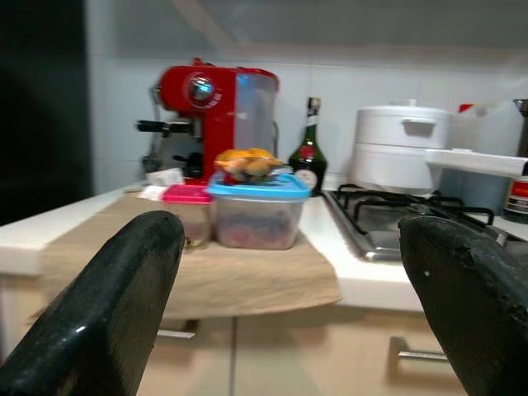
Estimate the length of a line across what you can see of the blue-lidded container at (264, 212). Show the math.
True size ≈ 10.4 cm
Edge pixels: (216, 212), (301, 212)
Apparent size = 301 - 216 = 85 px
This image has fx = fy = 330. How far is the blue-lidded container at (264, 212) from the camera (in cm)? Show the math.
Depth = focal length · true size / apparent size = 330 · 10.4 / 85 = 40.4 cm
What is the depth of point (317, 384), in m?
0.40
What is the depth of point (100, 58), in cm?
88.0
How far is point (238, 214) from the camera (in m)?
0.40
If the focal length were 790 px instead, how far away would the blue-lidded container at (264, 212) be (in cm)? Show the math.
Depth = focal length · true size / apparent size = 790 · 10.4 / 85 = 96.7 cm
